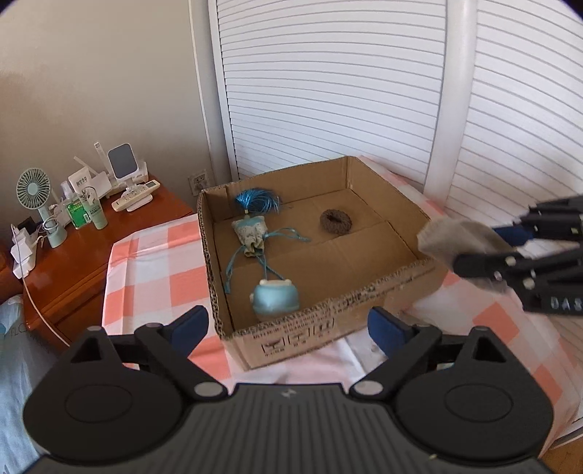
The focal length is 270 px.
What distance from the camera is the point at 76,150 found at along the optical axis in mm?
613

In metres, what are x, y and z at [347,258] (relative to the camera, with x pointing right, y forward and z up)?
(0.075, 0.335, -0.017)

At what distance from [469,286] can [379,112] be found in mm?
388

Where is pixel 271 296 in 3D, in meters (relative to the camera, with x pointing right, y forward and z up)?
(-0.015, 0.250, -0.048)

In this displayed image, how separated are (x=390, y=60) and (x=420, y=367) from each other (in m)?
0.539

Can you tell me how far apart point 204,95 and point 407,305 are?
917 mm

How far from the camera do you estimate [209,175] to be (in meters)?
1.039

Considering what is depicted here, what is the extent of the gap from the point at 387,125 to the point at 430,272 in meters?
0.376

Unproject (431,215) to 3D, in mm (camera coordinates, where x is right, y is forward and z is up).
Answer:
(245, 416, 51)

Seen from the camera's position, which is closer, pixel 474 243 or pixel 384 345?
pixel 384 345

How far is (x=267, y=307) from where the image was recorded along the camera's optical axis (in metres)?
0.249

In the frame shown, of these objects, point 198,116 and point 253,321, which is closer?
point 253,321

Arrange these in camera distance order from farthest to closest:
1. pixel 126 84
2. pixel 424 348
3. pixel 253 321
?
pixel 126 84, pixel 253 321, pixel 424 348

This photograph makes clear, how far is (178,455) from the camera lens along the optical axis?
3.7 cm

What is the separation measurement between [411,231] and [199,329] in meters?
0.295

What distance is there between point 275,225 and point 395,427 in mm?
364

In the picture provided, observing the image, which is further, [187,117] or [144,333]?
[187,117]

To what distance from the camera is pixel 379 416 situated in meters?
0.050

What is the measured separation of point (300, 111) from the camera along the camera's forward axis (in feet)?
2.128

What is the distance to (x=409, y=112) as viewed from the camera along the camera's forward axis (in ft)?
1.461

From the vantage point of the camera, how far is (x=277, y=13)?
0.496 m

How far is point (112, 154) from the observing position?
536 mm

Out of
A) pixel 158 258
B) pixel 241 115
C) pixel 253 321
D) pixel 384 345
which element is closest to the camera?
pixel 384 345
